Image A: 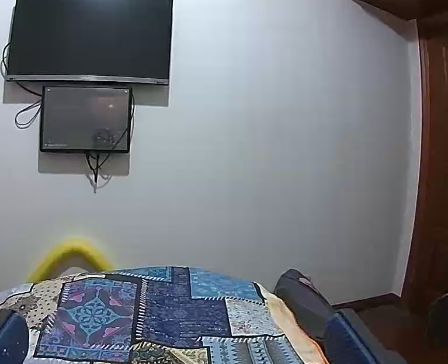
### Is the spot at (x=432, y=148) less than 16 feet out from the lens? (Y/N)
Y

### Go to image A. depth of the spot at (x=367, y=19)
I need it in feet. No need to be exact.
About 7 feet.

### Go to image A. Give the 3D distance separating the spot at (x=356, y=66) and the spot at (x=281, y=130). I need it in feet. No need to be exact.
Straight line: 2 feet.

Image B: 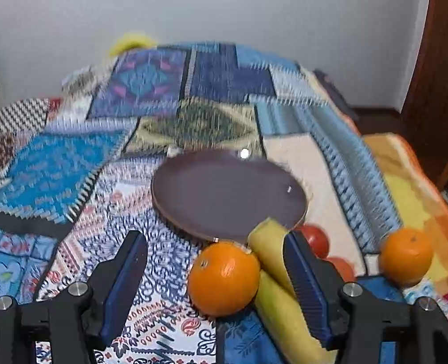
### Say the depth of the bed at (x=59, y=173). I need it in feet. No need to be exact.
The depth is 1 foot.

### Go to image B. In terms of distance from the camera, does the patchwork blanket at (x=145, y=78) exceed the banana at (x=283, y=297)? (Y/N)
Y

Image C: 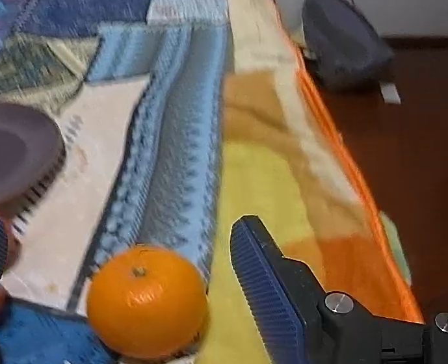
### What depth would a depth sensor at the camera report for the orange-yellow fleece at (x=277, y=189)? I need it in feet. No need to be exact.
I'd say 1 foot.

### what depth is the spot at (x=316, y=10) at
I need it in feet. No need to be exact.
I'd estimate 5 feet.

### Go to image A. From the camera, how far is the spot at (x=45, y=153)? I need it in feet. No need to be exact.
5 feet from the camera.

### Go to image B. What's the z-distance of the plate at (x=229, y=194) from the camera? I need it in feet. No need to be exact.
Roughly 1 foot from the viewpoint.

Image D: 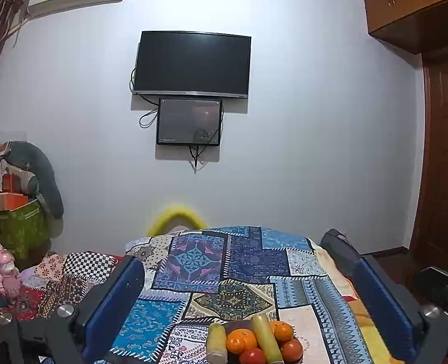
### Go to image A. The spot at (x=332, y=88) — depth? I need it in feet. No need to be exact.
The camera is 6 feet from the spot at (x=332, y=88).

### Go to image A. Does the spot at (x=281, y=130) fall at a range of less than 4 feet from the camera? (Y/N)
N

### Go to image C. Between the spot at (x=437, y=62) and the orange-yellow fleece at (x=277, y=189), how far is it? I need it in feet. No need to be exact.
The distance is about 6 feet.

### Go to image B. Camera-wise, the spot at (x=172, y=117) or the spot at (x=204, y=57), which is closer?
The spot at (x=172, y=117) is closer.

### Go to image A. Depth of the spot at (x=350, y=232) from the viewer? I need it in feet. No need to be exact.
Somewhere near 7 feet.

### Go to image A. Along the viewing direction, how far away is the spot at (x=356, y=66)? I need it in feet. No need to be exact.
The spot at (x=356, y=66) sits about 7 feet away.

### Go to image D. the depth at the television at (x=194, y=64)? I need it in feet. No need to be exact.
About 5 feet from the camera.

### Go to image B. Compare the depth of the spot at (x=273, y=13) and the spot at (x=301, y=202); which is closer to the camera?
The spot at (x=301, y=202), by the look of it.

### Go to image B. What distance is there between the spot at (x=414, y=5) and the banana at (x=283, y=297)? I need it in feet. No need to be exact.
That's roughly 8 feet.

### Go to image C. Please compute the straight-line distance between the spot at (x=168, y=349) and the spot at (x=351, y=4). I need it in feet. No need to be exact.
5 feet

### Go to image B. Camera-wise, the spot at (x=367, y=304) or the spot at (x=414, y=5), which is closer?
Should be the spot at (x=367, y=304).

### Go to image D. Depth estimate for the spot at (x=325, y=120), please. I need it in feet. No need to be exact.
The camera is 6 feet from the spot at (x=325, y=120).

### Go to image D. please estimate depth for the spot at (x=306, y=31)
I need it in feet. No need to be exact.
Maybe 5 feet.

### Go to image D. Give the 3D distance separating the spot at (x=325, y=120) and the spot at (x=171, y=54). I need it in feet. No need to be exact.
About 4 feet, straight-line.

